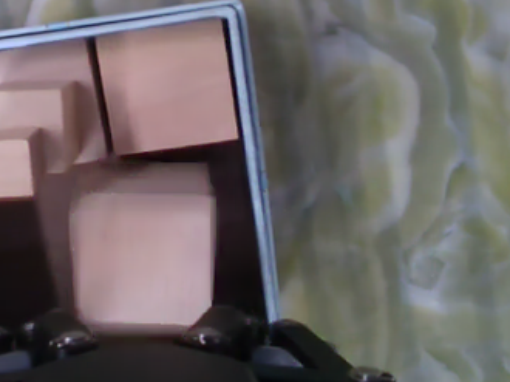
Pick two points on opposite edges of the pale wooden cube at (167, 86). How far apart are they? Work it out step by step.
True size ≈ 4.9 cm
Edge pixels: (104, 96), (230, 78)
Apparent size = sqrt((230 - 104)^2 + (96 - 78)^2) = 127 px
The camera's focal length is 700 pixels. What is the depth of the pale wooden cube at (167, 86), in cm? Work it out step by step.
Depth = focal length * true size / apparent size = 700 * 4.9 / 127 = 27.0 cm
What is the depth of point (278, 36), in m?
0.323
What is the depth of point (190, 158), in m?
0.318
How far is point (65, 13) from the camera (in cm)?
32.5
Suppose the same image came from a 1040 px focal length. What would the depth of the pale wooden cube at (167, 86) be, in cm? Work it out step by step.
Depth = focal length * true size / apparent size = 1040 * 4.9 / 127 = 40.1 cm
